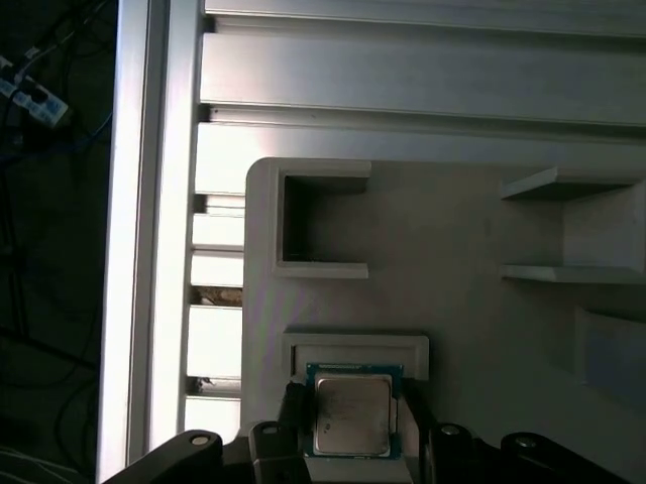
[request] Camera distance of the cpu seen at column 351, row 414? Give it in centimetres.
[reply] 15.4
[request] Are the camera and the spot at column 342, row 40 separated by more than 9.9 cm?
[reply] Yes
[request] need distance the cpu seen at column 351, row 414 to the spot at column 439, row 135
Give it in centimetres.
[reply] 12.3
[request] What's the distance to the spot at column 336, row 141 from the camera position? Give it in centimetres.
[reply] 17.5
